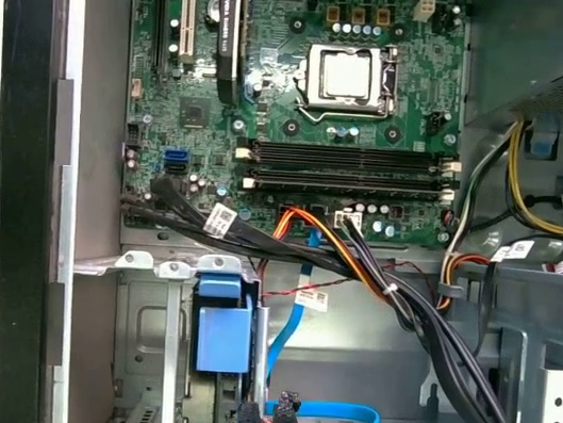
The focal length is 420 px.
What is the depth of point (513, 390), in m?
0.295
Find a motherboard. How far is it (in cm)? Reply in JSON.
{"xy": [327, 102], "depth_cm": 30.3}
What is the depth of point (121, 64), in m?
0.294
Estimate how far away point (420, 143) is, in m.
0.310
